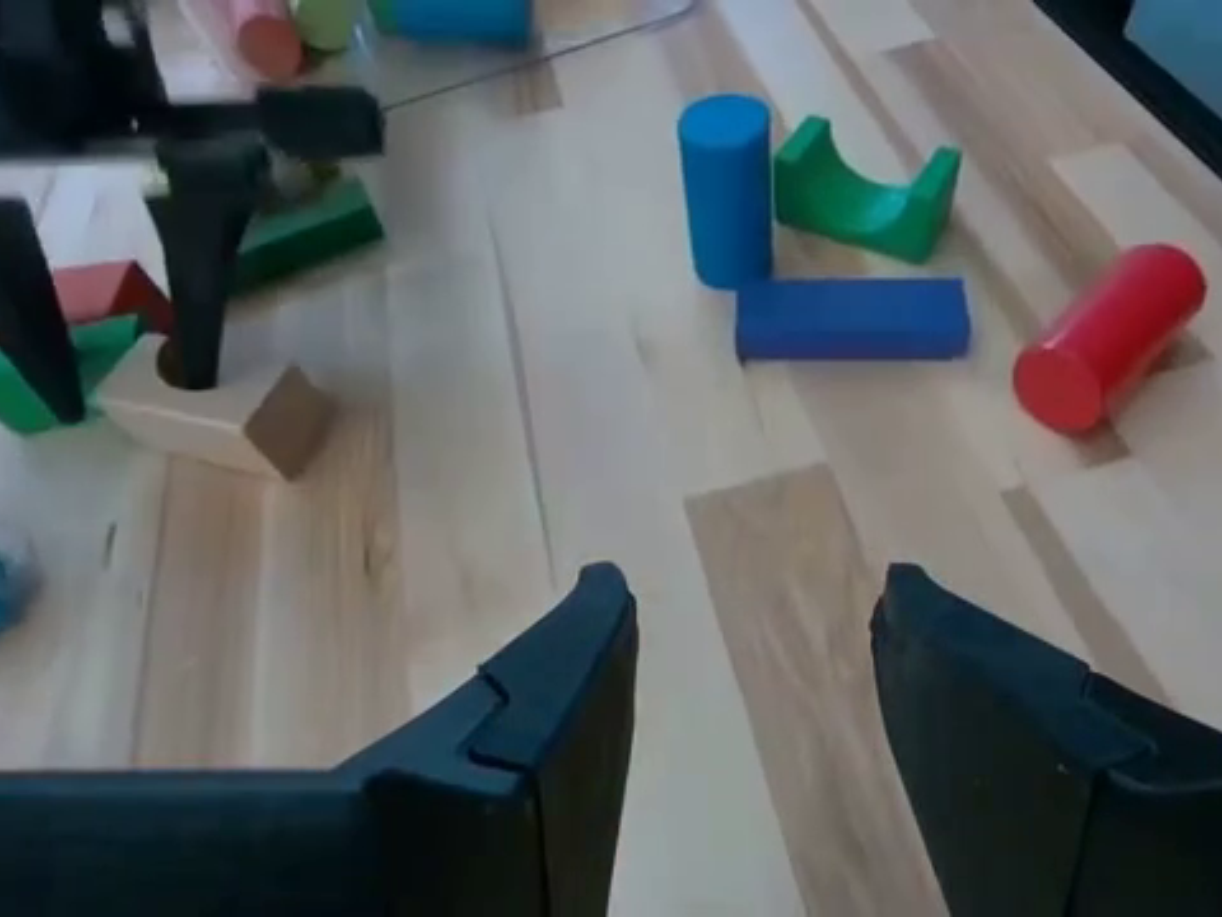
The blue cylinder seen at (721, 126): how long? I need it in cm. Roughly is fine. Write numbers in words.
Six centimetres
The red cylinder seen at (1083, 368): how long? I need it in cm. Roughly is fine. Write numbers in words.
Seven centimetres
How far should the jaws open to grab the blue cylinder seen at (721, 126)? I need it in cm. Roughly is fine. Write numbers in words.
Three centimetres
